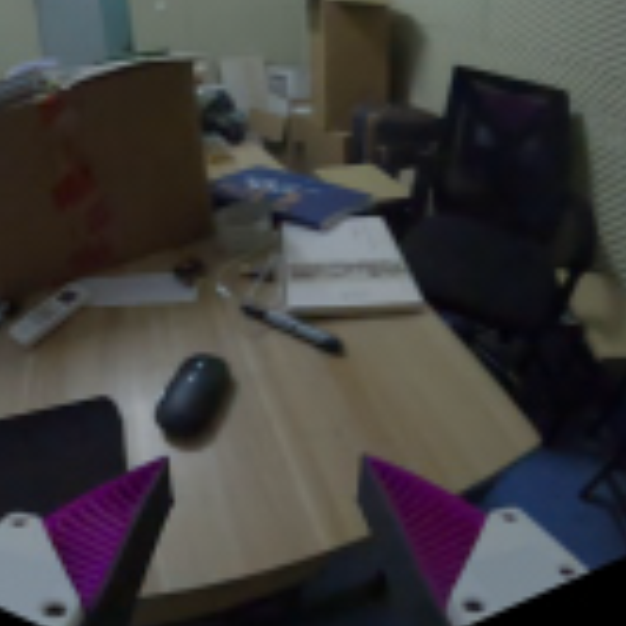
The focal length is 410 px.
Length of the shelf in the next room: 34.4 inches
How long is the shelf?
The shelf is 34.4 inches long.
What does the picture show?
It shows a cluttered office desk seen from above a gripper with purple ribbed pads.
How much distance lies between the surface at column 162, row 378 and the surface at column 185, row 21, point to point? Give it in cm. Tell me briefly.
About 372.5 cm.
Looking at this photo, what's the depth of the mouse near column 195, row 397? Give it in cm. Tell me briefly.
I'd say 37.6 cm.
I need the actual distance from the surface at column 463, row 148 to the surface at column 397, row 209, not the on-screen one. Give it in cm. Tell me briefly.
Close to 36.5 cm.
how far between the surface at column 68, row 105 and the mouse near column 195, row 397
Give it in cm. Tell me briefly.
Best guess: 43.0 cm.
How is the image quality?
The image is dim and rather blurry.
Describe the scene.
A wooden desk holds a black computer mouse, a marker, a white remote-like device, a thick white book or stack of paper and a blue book. A large cardboard box with red marks stands on the left, and a black office chair is on the right. Two gripper fingers with purple ribbed pads show at the bottom.
